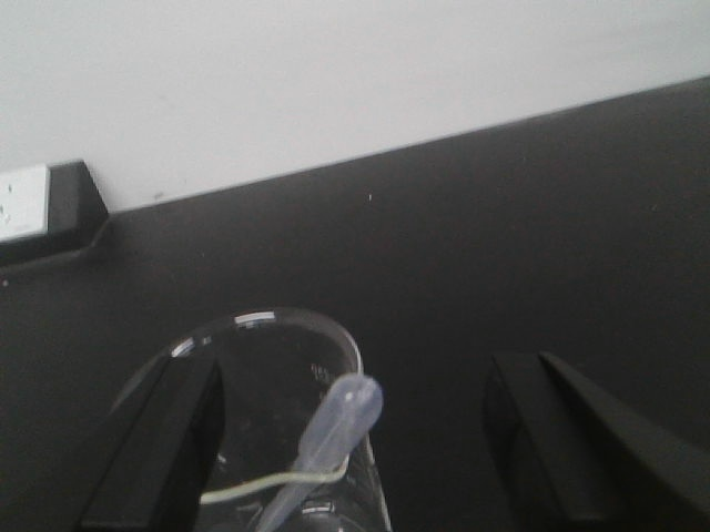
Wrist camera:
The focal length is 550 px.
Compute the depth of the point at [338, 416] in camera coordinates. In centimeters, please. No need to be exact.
15
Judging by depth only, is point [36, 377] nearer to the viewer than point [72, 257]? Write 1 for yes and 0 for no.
1
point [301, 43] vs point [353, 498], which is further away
point [301, 43]
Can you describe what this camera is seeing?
A clear, round, open-topped container stands on a dark surface, with a pale rounded stick-like item and a thin off-white strip at it. Two dark, blurry gripper fingers reach in from the bottom edge, and a pale grey area lies beyond the dark surface. Part of a white and black object shows at the left edge.
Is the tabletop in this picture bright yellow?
No, the tabletop is very dark, close to black.
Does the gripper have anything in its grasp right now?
Nothing that can be seen
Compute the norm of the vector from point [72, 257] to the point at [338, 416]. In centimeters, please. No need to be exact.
45
